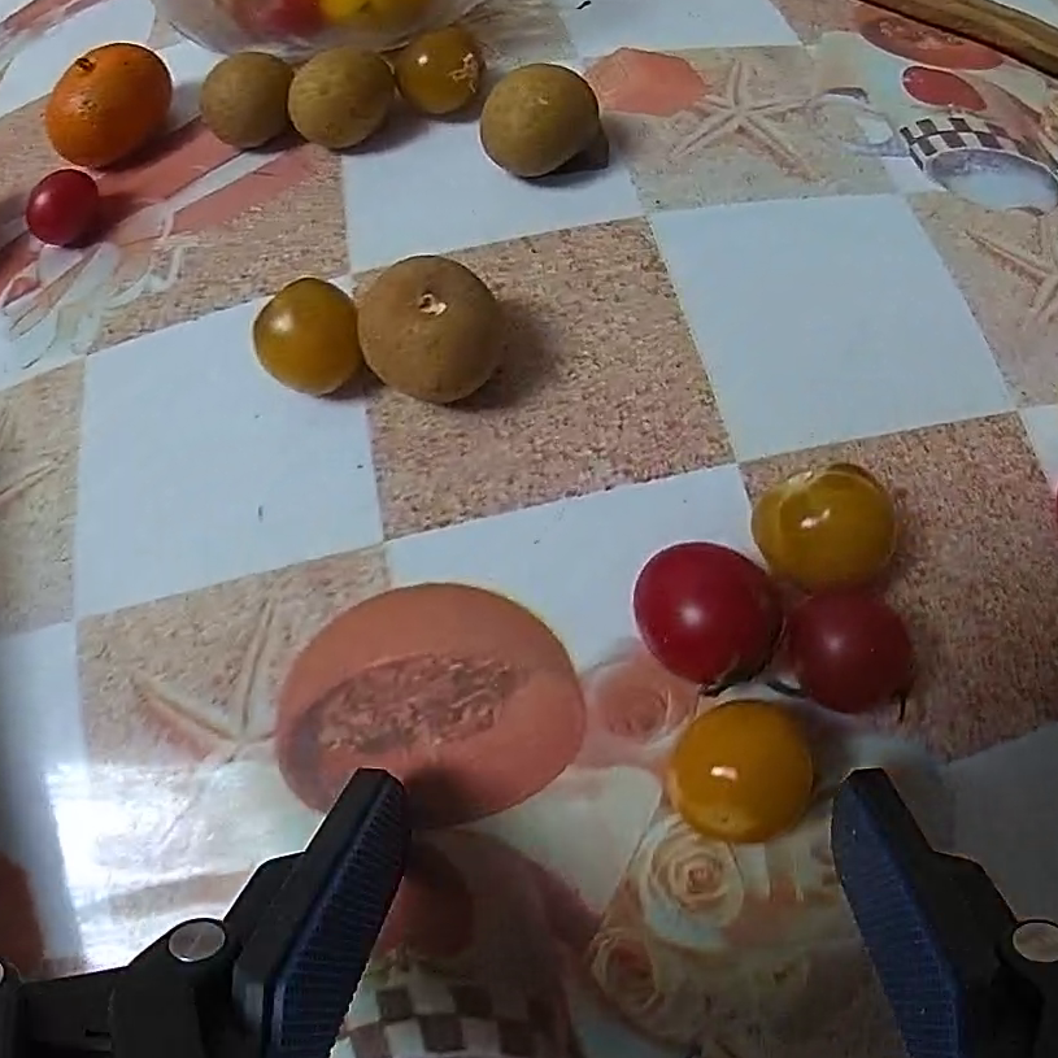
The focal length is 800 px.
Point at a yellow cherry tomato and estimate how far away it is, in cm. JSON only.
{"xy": [739, 769], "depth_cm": 11.3}
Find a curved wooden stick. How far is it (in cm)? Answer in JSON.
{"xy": [1002, 39], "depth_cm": 19.6}
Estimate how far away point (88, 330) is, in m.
0.152
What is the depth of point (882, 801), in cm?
10.6
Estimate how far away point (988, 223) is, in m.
0.174
